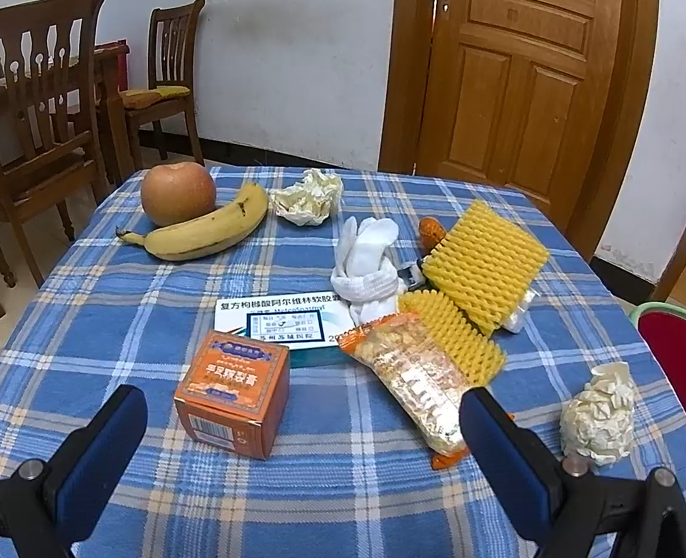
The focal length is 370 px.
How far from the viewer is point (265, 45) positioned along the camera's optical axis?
140.3 centimetres

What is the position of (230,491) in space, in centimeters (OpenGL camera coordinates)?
(-5.4, -10.6, -15.7)

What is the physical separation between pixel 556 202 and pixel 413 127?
70.9cm

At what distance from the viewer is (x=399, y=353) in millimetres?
207

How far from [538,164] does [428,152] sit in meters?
0.514

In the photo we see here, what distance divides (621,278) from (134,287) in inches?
64.37

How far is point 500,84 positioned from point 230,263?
1487 mm

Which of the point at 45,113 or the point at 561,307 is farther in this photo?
the point at 45,113

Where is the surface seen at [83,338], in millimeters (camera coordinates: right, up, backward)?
(-184, -43, -215)

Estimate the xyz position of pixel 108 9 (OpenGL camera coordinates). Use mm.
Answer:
(-1428, 1738, -1529)

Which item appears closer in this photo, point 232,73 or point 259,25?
point 259,25

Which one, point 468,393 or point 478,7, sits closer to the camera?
point 468,393

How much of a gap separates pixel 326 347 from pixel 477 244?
0.138 metres

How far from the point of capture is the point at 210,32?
1.448 m

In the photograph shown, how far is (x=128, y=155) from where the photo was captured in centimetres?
119.1

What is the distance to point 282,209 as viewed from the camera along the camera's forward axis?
352 millimetres

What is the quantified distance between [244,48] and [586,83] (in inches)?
59.12

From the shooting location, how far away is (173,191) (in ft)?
0.984

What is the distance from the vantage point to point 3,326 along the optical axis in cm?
83.1

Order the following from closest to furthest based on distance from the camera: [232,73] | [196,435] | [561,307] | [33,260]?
[196,435], [561,307], [33,260], [232,73]

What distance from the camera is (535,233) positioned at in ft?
1.343

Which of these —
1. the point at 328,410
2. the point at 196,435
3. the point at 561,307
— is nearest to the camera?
the point at 196,435

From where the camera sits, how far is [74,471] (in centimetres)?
5.6
